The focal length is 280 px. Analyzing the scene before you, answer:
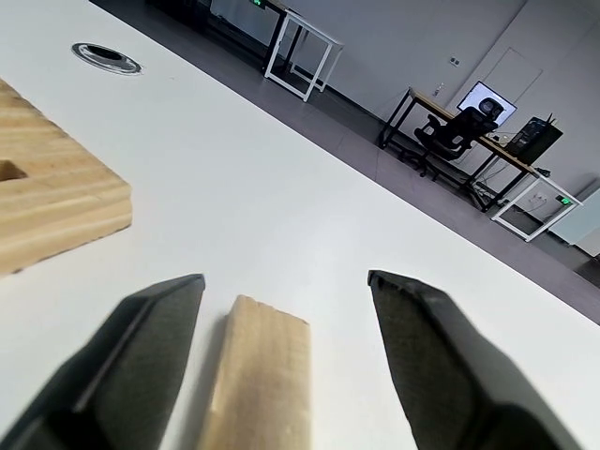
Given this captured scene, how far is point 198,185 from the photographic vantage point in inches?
9.48

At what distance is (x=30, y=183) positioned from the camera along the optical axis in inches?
5.30

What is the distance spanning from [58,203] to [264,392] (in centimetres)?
13.1

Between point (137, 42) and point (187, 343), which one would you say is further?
point (137, 42)

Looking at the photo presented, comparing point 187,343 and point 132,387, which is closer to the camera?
point 132,387

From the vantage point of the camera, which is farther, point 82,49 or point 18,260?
point 82,49

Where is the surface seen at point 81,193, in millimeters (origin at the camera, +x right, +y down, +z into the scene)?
(-110, -28, 146)

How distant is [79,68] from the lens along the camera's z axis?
0.920 feet

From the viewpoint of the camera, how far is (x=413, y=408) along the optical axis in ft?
0.230

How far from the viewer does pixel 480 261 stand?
16.29 inches

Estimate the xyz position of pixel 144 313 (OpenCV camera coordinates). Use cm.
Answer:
(-3.6, 1.6, 6.7)

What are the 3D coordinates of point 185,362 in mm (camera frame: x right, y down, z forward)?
(-34, 36, 88)

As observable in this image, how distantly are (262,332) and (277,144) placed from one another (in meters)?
0.285

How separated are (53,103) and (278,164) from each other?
20.5 cm

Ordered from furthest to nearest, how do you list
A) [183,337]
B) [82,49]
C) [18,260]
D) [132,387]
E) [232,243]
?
[82,49] → [232,243] → [18,260] → [183,337] → [132,387]

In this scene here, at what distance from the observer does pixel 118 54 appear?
0.338 metres

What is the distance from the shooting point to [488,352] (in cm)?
5.7

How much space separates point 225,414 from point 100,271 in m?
0.101

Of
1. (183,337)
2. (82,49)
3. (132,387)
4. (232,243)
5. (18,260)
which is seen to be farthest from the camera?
(82,49)

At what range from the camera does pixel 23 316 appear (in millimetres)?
123

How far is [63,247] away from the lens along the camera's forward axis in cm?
14.7

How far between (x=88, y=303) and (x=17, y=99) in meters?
0.139

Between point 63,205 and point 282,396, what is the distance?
0.452 feet
